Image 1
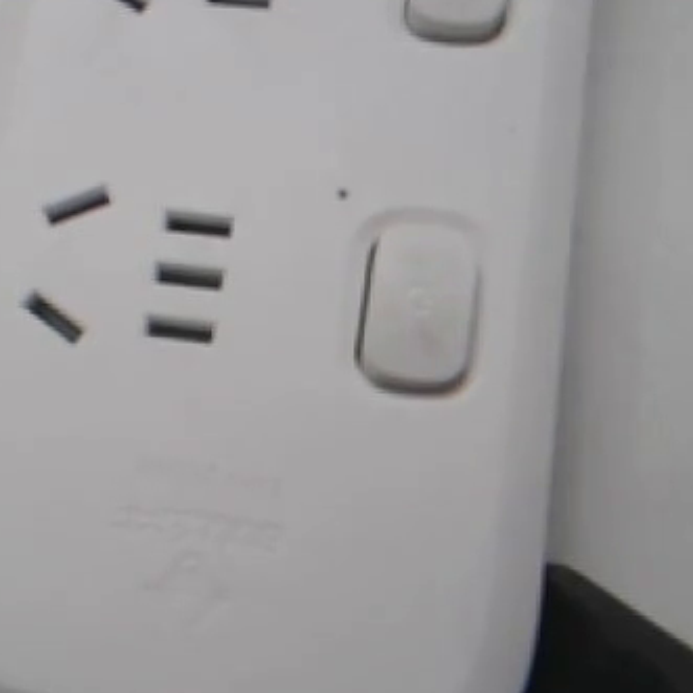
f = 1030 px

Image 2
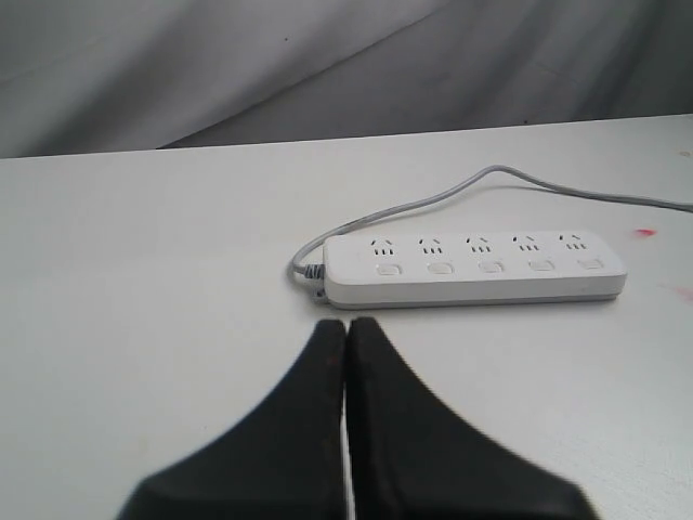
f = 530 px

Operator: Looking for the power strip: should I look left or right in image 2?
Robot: Right
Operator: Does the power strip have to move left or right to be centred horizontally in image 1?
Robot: Right
